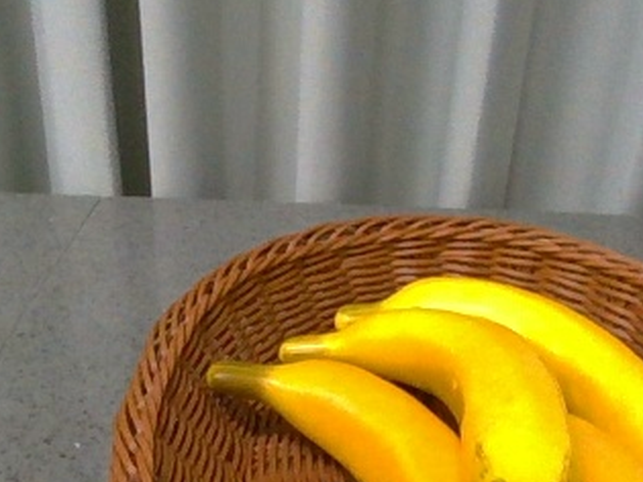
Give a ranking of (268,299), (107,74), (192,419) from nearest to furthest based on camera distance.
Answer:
(192,419), (268,299), (107,74)

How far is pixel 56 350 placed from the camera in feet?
1.402

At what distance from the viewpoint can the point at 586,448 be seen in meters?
0.314

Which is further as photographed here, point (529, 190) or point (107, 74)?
point (529, 190)

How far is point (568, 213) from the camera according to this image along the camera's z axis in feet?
2.178

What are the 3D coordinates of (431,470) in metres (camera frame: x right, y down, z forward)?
(0.039, 0.083, 0.289)

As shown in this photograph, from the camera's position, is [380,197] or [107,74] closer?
[107,74]

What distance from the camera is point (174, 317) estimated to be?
34.3cm

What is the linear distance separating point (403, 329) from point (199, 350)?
0.305 feet

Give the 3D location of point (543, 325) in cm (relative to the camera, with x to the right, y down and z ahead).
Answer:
(10.3, 4.0, 38.7)

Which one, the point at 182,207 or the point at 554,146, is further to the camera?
the point at 554,146

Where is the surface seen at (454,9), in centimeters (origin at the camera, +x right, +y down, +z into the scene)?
(9.4, -16.6, 61.6)

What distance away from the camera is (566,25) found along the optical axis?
63.6 cm

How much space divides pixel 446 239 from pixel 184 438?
19.2 centimetres

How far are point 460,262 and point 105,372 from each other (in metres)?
0.195

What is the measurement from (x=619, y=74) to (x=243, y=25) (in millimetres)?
284

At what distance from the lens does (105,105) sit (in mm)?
614

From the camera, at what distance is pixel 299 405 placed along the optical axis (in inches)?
13.12

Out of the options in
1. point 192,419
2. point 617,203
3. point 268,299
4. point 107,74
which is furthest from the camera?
point 617,203

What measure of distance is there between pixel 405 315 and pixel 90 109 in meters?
0.346

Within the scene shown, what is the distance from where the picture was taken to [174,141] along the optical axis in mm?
629

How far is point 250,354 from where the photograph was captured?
0.385 m

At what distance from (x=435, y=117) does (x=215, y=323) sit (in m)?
0.346
